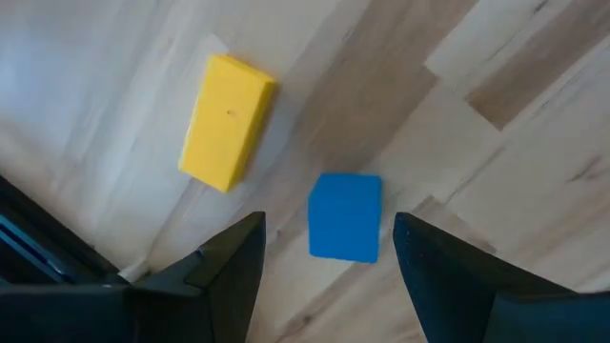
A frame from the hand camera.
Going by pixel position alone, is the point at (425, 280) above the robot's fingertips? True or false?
false
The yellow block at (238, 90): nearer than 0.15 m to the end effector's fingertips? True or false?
true
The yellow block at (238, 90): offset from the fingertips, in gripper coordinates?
left by 0.041 m / up by 0.044 m / forward by 0.046 m
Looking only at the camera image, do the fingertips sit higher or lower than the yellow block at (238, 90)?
lower
